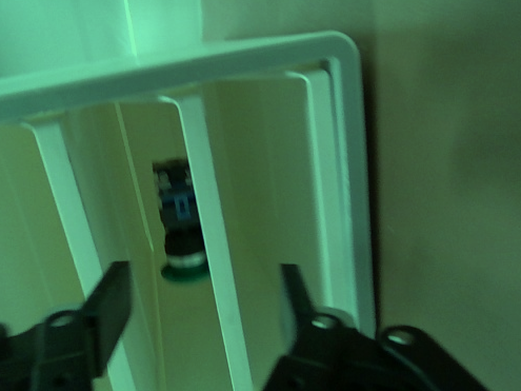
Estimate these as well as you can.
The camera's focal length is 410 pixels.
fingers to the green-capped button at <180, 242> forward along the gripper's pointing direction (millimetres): 85
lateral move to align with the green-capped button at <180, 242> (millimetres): 19 left
